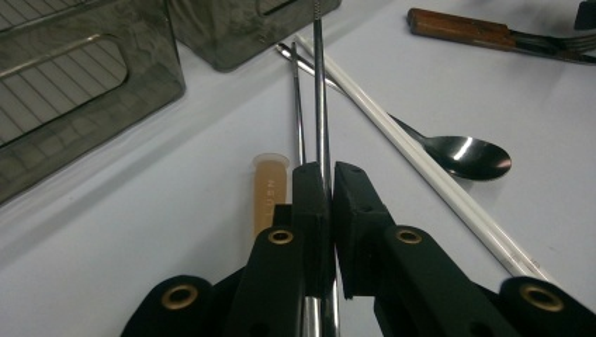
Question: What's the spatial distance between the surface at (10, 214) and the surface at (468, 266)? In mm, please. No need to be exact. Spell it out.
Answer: two hundred forty-six millimetres

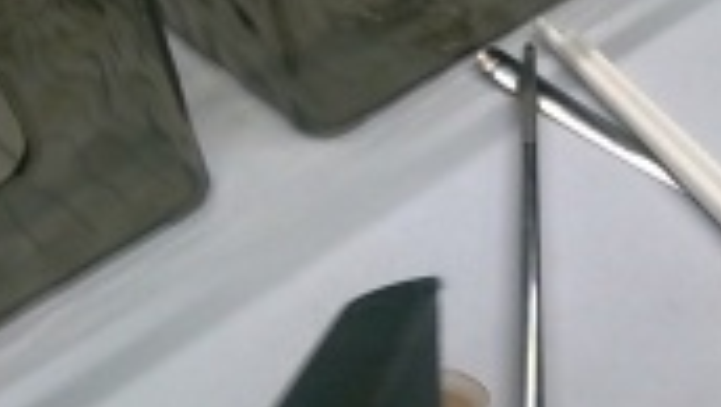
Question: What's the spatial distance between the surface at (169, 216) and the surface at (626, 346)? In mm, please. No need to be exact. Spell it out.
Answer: one hundred ten millimetres

